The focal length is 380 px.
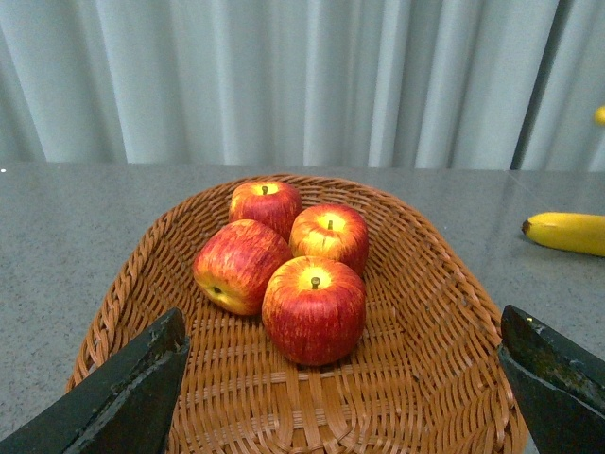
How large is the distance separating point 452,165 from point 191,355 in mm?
571

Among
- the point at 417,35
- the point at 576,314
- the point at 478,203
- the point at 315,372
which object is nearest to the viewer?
the point at 315,372

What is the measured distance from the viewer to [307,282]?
24.0 cm

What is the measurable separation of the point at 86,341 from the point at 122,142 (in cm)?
52.9

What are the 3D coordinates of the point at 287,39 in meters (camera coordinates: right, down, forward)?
(-0.021, -0.291, 0.566)

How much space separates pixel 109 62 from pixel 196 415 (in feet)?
1.780

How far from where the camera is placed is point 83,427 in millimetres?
60

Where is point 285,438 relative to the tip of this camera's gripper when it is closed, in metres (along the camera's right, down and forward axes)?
(-0.020, 0.098, 0.110)

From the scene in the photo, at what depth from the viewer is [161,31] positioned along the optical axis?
565mm

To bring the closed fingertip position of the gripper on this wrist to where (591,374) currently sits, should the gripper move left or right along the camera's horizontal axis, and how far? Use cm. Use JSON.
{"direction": "right", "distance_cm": 4.5}

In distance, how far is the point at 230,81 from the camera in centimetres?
57.2

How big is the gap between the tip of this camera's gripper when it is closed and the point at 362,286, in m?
0.154

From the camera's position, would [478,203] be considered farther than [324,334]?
Yes

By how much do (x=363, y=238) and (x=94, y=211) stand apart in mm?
366

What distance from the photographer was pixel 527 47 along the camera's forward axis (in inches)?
21.27

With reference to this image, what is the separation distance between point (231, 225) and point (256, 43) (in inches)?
15.53

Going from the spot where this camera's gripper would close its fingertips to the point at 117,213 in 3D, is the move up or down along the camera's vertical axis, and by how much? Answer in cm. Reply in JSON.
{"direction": "up", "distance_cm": 4.3}

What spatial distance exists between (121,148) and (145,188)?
16.3cm

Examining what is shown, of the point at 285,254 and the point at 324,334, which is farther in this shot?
the point at 285,254

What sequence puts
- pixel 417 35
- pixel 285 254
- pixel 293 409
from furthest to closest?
pixel 417 35
pixel 285 254
pixel 293 409

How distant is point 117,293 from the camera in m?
0.238

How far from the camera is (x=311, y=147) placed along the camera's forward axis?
0.633 metres

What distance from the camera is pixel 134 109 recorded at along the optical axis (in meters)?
0.595

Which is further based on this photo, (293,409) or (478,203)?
(478,203)

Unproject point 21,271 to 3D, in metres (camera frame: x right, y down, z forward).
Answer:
(-0.272, 0.038, 0.362)

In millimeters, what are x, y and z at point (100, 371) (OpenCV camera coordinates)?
(-38, 26, 71)

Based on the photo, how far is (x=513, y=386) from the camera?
9.2 cm
